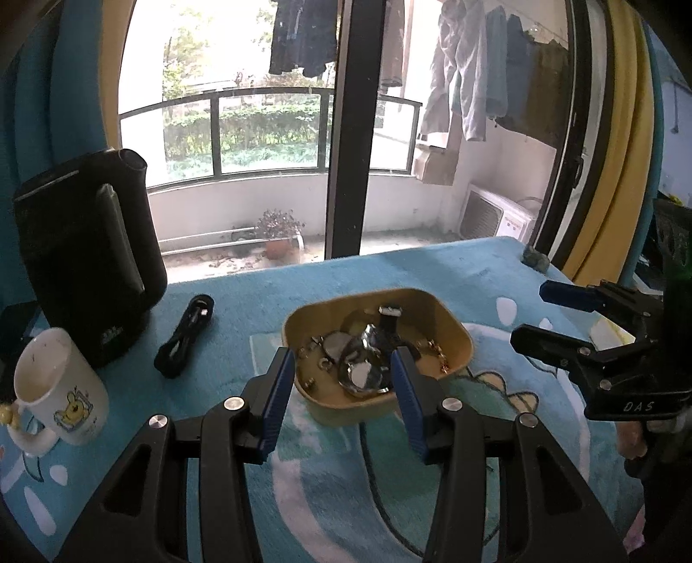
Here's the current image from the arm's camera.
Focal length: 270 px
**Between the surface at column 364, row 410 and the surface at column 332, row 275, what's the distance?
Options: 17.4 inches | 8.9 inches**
8.9 inches

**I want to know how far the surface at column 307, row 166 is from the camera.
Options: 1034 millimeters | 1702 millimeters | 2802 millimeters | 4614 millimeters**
1702 millimeters

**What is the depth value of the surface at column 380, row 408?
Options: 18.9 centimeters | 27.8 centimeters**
18.9 centimeters

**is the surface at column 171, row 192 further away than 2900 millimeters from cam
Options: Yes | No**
No

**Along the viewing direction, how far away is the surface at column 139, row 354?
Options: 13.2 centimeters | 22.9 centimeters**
22.9 centimeters

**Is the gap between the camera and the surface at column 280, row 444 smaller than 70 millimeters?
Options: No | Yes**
No

